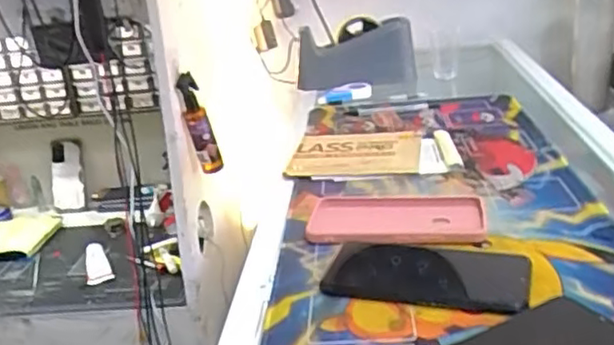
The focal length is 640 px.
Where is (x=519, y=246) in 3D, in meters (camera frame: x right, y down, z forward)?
(0.179, 0.062, 0.538)

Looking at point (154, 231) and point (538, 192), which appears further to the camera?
point (154, 231)

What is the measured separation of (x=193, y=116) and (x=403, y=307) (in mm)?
559

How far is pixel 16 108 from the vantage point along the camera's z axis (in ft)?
3.905

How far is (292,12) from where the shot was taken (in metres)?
1.253

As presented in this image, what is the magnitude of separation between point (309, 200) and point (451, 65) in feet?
1.830

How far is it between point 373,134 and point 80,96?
23.90 inches

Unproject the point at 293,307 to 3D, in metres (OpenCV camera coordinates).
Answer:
(-0.011, 0.103, 0.485)

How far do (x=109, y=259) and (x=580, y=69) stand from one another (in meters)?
0.919

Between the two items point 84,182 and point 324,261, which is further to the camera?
point 84,182

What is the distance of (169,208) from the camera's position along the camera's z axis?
4.198 feet

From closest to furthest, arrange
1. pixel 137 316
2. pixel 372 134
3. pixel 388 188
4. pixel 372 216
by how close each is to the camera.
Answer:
pixel 372 216, pixel 388 188, pixel 372 134, pixel 137 316

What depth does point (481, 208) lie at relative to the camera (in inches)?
23.43

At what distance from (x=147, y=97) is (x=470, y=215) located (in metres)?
0.740

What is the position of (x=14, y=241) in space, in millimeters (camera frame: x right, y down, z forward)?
(-588, 139, 1287)

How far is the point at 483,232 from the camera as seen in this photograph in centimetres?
54.0

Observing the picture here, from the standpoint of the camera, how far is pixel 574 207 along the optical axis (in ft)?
1.937

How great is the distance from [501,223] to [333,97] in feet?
1.530

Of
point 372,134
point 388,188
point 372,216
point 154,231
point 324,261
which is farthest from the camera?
point 154,231

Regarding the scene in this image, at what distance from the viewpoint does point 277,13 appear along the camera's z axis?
4.051 ft

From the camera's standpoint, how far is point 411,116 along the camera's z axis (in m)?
0.873

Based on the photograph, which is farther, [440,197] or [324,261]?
[440,197]

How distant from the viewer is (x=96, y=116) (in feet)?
4.146
